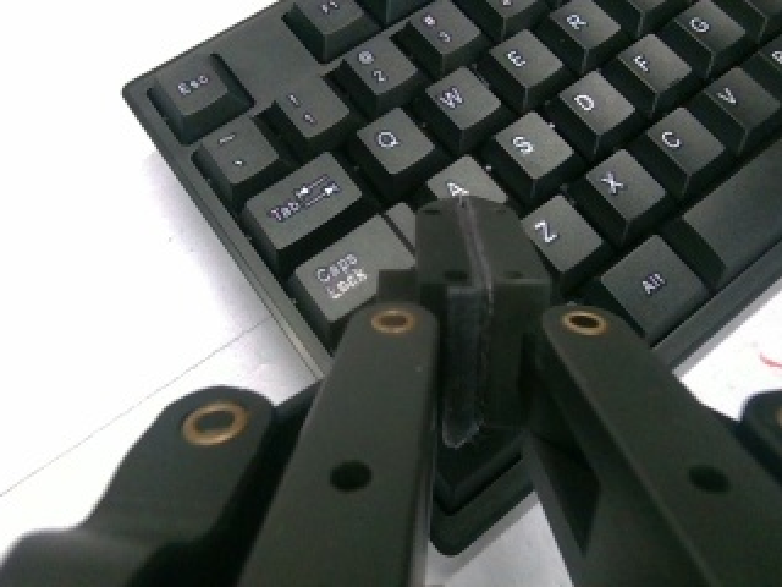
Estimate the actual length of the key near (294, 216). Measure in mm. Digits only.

24

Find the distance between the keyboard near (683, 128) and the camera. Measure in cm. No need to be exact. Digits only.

12

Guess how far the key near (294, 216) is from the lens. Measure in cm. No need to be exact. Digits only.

11

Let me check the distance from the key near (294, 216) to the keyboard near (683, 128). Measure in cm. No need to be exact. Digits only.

9

